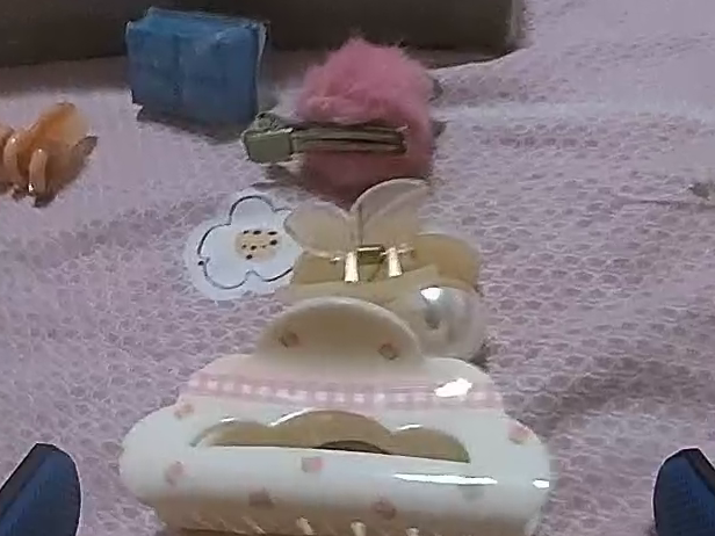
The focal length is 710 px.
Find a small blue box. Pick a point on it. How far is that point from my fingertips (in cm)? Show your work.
Where the fingertips would meet: pixel (372, 455), depth ≈ 12.9 cm
Small blue box: pixel (195, 64), depth ≈ 21.0 cm
Ahead = object depth − fingertip depth = 21.0 − 12.9 = 8.1 cm
Right of the fingertips ≈ -5.4 cm
Down from the fingertips ≈ -9.6 cm
Distance = √(ahead² + right² + down²) = √(8.1² + (-5.4)² + (-9.6)²) = 13.7 cm
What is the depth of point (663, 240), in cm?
16.6
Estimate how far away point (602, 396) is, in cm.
14.1
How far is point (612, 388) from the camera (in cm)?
14.2
